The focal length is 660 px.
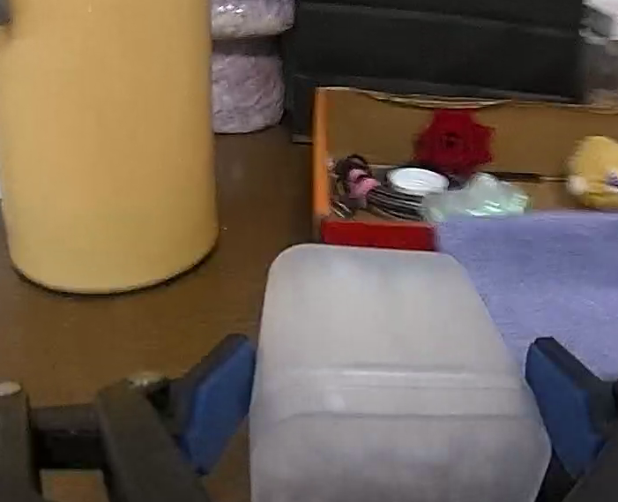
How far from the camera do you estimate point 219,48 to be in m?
0.557

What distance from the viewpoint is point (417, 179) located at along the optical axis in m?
0.477

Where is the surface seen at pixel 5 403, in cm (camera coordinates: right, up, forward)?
(-4.8, -2.5, 9.4)

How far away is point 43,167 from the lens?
0.327m

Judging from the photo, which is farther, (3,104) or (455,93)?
(455,93)

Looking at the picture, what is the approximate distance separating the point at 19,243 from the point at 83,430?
29.8 centimetres

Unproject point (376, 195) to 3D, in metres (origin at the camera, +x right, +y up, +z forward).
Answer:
(0.047, 0.039, 0.457)

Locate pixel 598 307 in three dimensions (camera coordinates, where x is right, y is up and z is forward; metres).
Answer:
(0.132, -0.028, 0.281)

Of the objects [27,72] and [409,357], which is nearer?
[409,357]

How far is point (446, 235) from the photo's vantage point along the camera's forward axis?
0.292 metres

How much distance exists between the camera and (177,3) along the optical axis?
0.320 m

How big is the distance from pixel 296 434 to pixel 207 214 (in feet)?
0.971

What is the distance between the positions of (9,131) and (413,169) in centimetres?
29.3

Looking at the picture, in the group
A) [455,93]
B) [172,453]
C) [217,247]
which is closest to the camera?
[172,453]

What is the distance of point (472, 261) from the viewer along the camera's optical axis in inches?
11.34

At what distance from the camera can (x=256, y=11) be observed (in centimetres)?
53.2

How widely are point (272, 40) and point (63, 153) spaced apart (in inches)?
11.70

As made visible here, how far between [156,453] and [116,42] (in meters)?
0.267

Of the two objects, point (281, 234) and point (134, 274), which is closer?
point (134, 274)

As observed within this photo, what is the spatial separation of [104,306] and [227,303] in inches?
2.75

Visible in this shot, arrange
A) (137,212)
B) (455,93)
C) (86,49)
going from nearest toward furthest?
(86,49) → (137,212) → (455,93)

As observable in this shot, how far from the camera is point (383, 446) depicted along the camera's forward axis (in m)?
0.114

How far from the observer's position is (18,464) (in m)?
0.080
